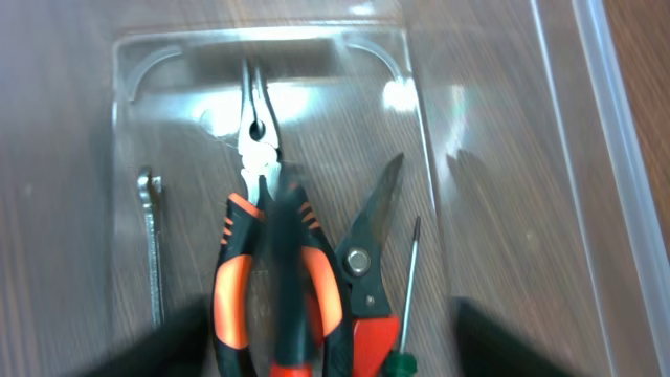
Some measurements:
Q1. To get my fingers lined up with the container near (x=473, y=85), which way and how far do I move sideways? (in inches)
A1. Right 3.2 inches

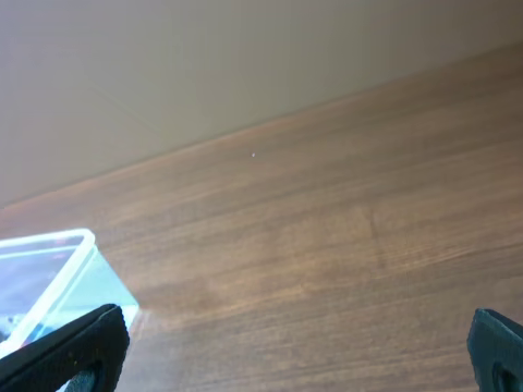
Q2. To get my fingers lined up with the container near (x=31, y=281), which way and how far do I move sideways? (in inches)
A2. Left 11.0 inches

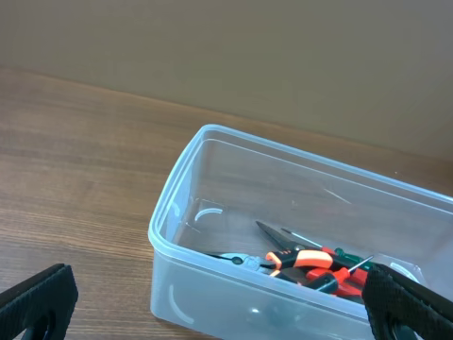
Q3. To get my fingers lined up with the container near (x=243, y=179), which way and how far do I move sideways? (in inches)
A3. Right 1.0 inches

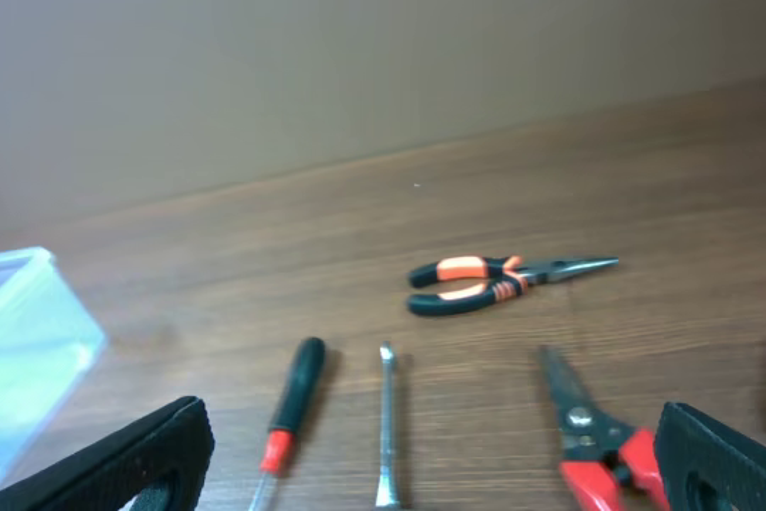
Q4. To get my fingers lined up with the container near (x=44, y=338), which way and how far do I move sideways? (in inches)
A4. Left 12.0 inches

